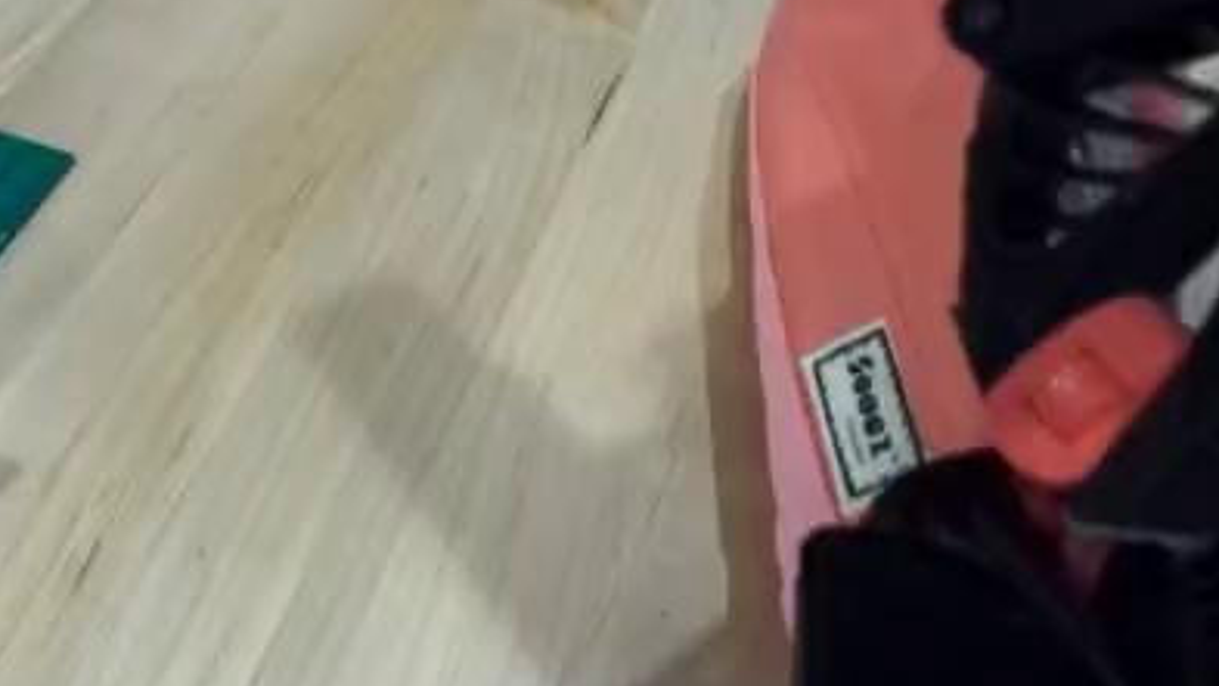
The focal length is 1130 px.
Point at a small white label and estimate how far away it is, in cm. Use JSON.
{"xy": [851, 370], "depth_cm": 21.5}
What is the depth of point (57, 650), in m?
0.22
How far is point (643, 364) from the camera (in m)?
0.28
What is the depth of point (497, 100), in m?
0.31
